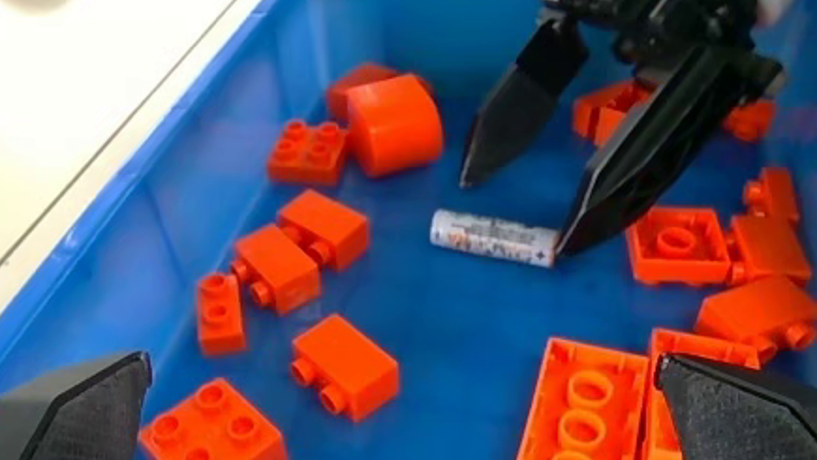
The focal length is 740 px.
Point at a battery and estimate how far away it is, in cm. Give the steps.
Position in the image: (491, 235)
Edges: (431, 226), (555, 249)
Size in the image = sqrt((555 - 431)**2 + (249 - 226)**2) = 126 px
Actual size ~ 4.4 cm
Depth = focal length * actual size / size in the image = 740 * 4.4 / 126 = 25.8 cm
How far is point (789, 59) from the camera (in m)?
0.284
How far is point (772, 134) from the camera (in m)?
0.288
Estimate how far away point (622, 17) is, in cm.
22.9
